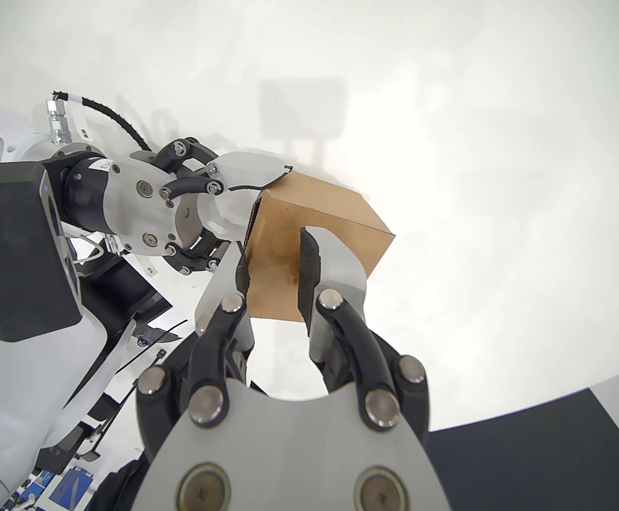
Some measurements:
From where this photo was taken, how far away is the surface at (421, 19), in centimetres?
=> 14.4 centimetres
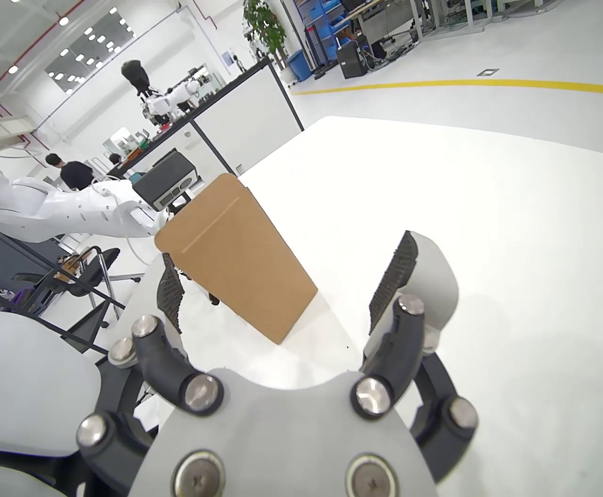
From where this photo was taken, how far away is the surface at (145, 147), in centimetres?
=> 84.7 centimetres
